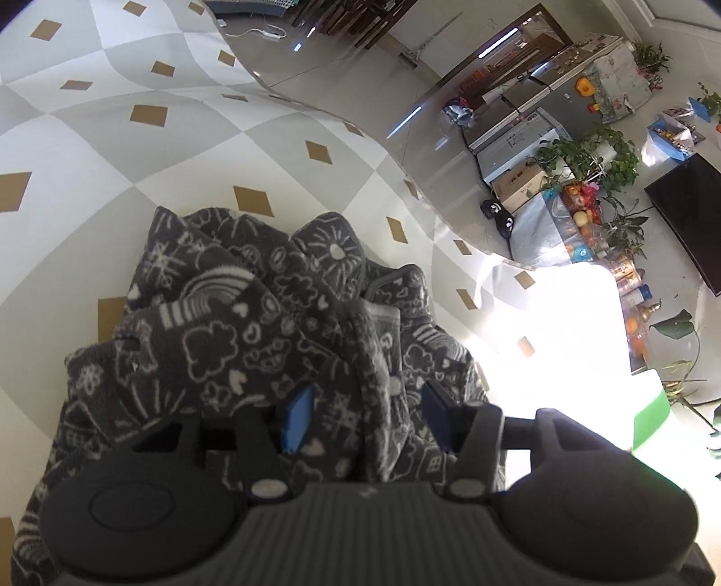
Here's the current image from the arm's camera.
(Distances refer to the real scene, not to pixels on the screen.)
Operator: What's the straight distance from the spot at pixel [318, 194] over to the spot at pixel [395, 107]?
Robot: 1904 mm.
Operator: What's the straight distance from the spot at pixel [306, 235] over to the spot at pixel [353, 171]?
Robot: 267 mm.
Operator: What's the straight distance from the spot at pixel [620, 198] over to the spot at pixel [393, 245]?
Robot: 1961 mm.
